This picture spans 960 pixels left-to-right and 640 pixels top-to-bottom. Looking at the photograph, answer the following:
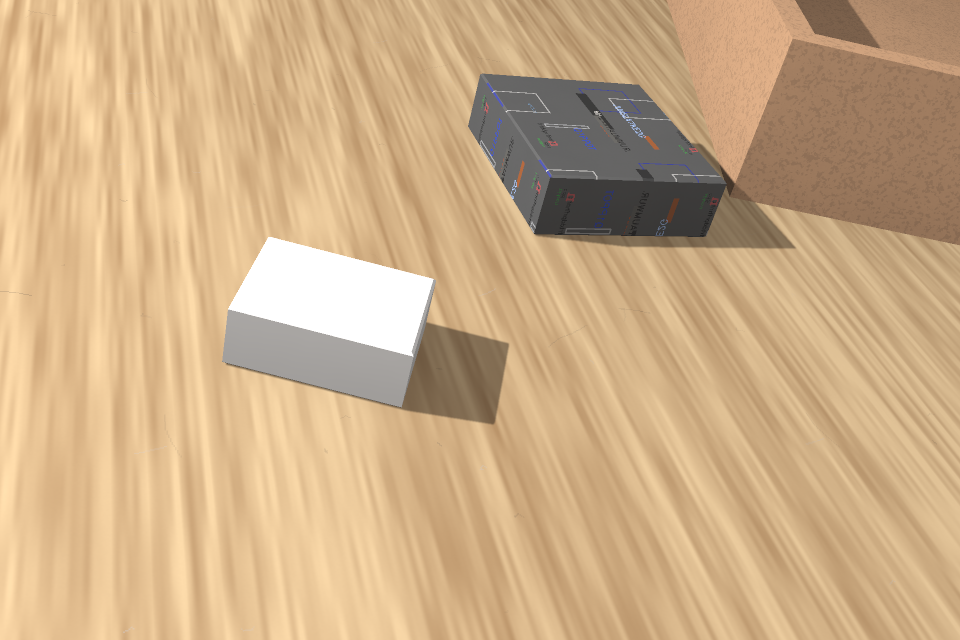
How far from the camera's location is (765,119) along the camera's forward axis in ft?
1.580

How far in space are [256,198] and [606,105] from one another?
16.1 centimetres

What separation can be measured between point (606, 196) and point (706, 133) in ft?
0.455

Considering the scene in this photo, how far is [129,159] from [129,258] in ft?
0.211

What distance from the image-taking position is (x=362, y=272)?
1.164ft

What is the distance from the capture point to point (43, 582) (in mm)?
263

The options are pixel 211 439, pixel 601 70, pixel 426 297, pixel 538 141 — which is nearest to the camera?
pixel 211 439

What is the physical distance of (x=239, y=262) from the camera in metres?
0.382

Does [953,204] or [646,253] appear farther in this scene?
[953,204]

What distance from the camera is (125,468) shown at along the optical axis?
0.972 feet

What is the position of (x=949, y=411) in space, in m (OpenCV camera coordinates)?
(0.166, 0.032, 0.403)

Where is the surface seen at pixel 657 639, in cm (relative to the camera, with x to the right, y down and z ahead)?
(4.5, 8.1, 28.9)

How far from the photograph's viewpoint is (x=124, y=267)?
36.6cm

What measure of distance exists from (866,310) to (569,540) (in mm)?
199

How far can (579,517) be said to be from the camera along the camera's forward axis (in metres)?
0.319

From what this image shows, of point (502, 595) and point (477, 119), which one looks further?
point (477, 119)

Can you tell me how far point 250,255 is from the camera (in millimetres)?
387

